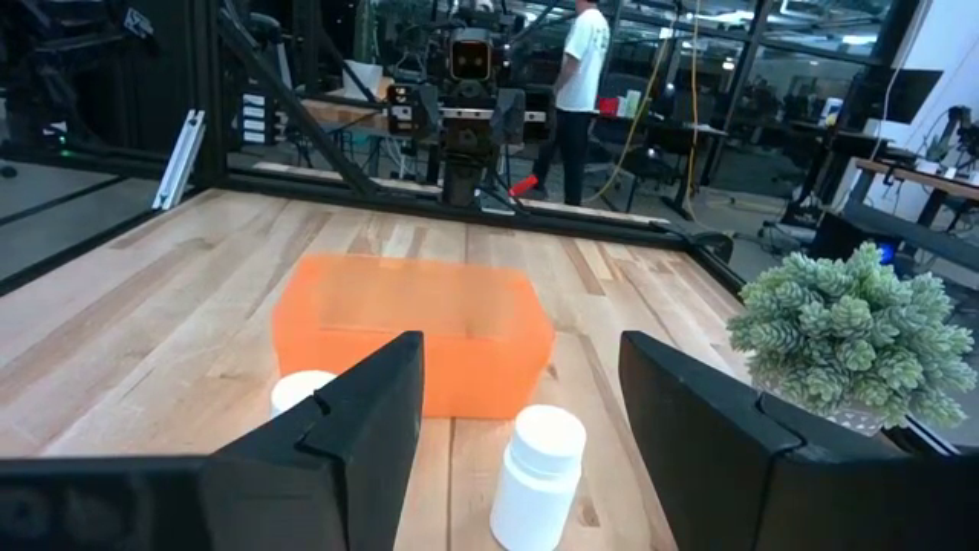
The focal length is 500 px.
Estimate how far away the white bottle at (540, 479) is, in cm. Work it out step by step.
Real size: about 3.6 cm
Endpoints: (502, 471), (575, 487)
Size in pixels = sqrt((575 - 502)^2 + (487 - 471)^2) = 75 px
Distance = focal length * real size / size in pixels = 500 * 3.6 / 75 = 24.0 cm
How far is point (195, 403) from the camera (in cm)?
31.8
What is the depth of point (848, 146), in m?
3.261
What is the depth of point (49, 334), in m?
0.358
